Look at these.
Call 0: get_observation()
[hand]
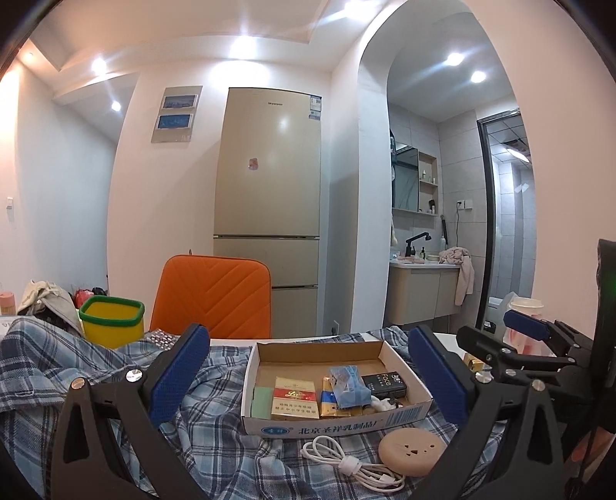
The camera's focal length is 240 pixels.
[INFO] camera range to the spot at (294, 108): 108.2 cm
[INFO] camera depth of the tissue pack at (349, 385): 25.9 cm
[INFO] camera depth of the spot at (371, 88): 126.2 cm
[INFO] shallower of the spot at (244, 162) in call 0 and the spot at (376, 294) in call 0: The spot at (244, 162) in call 0
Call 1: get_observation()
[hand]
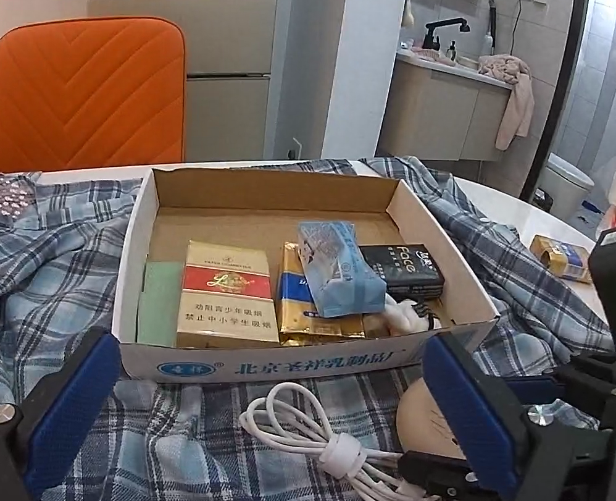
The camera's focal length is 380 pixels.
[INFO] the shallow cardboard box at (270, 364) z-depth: 19.8 cm
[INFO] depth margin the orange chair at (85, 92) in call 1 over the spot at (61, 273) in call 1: 16.6 cm
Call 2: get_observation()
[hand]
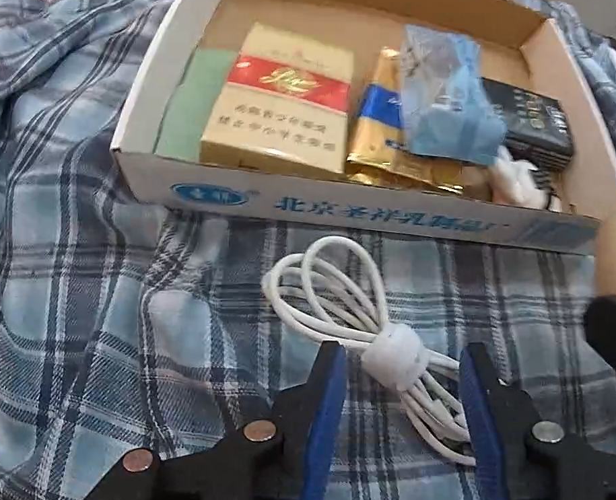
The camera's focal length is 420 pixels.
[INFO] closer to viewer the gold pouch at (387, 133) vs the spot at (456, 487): The spot at (456, 487)
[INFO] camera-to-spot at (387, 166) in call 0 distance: 134.0 cm
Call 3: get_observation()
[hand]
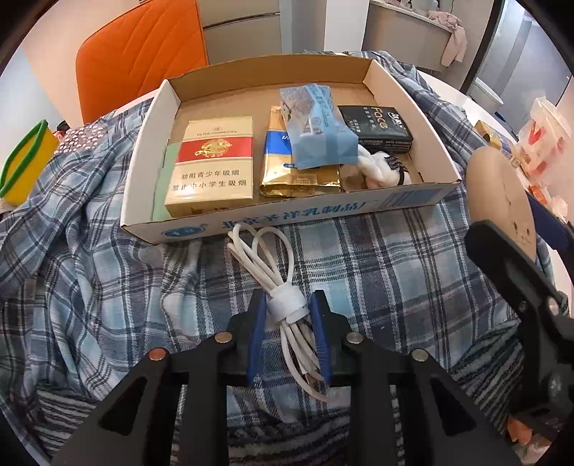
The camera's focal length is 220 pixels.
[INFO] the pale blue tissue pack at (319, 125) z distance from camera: 11.8 cm
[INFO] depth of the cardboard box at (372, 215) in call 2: 16.6 cm
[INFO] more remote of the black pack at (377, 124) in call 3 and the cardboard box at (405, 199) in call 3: The black pack
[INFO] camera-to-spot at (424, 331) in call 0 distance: 9.5 cm
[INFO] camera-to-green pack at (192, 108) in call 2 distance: 18.8 cm
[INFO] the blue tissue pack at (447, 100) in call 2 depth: 15.4 cm
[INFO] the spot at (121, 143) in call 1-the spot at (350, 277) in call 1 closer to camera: The spot at (350, 277) in call 1
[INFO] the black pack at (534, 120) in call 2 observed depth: 20.3 cm
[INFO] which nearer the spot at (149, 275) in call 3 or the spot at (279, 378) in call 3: The spot at (279, 378) in call 3
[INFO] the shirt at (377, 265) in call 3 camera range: 14.0 cm
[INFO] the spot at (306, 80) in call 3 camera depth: 20.4 cm
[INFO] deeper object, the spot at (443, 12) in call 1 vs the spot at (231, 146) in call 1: The spot at (443, 12) in call 1
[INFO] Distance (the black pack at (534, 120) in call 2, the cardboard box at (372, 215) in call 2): 12.4 cm
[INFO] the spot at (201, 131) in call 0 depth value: 139.7 cm
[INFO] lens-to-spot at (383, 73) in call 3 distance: 16.9 cm
